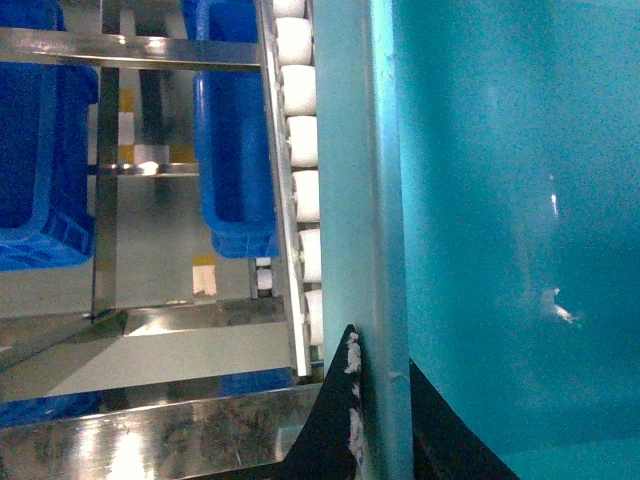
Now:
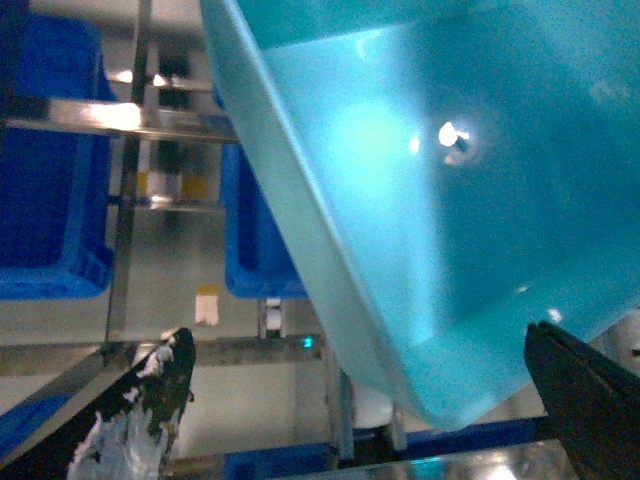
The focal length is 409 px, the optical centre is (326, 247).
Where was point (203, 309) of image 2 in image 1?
[200, 280]
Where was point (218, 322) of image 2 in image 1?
[216, 291]
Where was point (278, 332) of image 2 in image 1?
[270, 291]
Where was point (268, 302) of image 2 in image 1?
[258, 261]
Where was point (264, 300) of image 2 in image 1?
[254, 259]
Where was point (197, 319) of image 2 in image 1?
[195, 290]
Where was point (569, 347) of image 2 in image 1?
on the gripper
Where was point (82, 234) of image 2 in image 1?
[53, 193]
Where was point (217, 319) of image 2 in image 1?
[215, 289]
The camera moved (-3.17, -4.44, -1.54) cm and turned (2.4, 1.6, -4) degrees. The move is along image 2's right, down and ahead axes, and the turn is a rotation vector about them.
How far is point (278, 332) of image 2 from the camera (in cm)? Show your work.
Same point in image 1: (270, 291)
Lens distortion: small
Without the rotation = (270, 291) rotated by (-2.4, -1.6, 4) degrees = (254, 304)
Shift in y = 304 - 332 = -28 px
Pixels from centre = 304 - 247 = 57 px
Depth = (focal length · move down - pixels from centre · move ahead) / shift = (409 · (-4.44) - 57 · (-1.54)) / (-28) = (-1815.96 - (-87.78)) / (-28) = -1728.18 / (-28) = 61.7 cm
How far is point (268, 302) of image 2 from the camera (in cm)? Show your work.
Same point in image 1: (258, 261)
Lens distortion: small
Without the rotation = (258, 261) rotated by (-2.4, -1.6, 4) degrees = (245, 273)
Shift in y = 273 - 302 = -29 px
Pixels from centre = 273 - 247 = 26 px
Depth = (focal length · move down - pixels from centre · move ahead) / shift = (409 · (-4.44) - 26 · (-1.54)) / (-29) = (-1815.96 - (-40.04)) / (-29) = -1775.92 / (-29) = 61.2 cm
